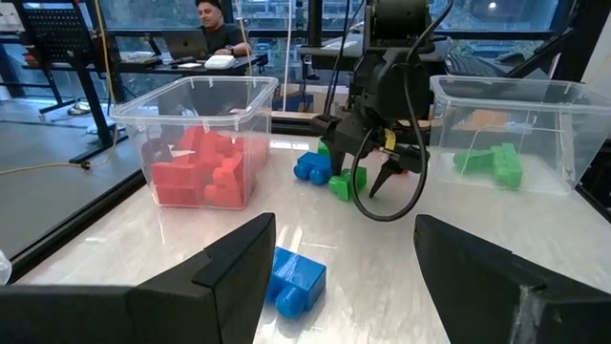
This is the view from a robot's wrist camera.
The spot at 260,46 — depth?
I'd say 315.9 centimetres.
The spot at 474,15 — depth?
I'd say 282.5 centimetres.
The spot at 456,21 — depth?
I'd say 286.6 centimetres.
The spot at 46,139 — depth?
I'd say 307.5 centimetres.
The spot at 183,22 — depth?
I'd say 310.3 centimetres.
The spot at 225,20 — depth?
I'd say 237.9 centimetres.
